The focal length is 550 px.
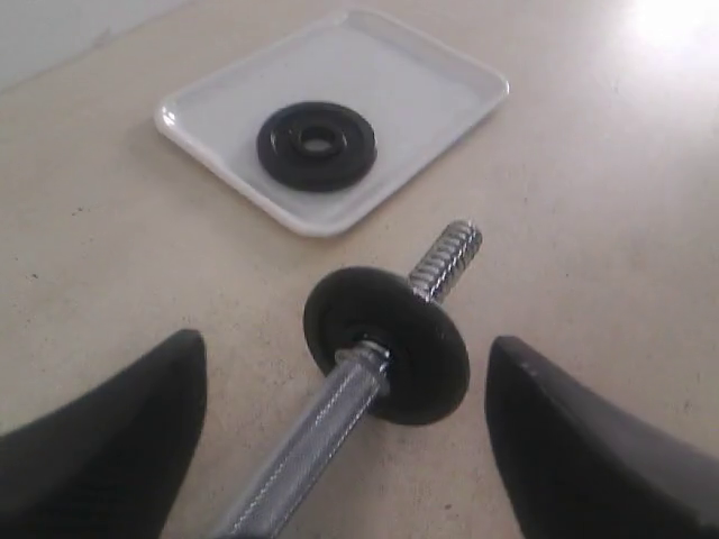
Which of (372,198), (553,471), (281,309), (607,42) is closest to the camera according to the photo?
(553,471)

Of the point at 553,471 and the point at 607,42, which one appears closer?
the point at 553,471

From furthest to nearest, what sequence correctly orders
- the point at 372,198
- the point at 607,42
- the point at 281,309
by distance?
the point at 607,42 → the point at 372,198 → the point at 281,309

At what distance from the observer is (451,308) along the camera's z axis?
14.06 inches

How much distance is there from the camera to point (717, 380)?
0.332 meters

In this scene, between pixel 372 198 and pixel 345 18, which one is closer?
pixel 372 198

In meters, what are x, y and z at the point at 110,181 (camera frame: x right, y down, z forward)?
(-0.184, -0.047, 0.416)

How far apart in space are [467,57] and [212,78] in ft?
0.793

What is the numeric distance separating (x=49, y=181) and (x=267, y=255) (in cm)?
17.9

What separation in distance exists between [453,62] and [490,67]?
0.036m

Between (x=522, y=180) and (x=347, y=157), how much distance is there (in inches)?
5.50

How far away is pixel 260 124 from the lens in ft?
1.530

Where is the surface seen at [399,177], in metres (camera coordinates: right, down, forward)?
(0.033, -0.052, 0.431)

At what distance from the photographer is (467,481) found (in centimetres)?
28.9

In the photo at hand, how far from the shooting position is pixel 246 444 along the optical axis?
0.973ft

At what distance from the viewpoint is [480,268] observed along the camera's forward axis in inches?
14.89

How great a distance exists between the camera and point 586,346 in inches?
13.49

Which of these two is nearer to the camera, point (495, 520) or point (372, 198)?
point (495, 520)

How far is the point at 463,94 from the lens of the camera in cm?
50.7

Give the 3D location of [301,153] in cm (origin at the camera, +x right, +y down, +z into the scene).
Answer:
(-4.1, -6.8, 40.8)

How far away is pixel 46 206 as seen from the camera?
0.398m

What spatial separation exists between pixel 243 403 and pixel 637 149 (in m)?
0.374

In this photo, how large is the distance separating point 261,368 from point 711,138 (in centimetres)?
42.4
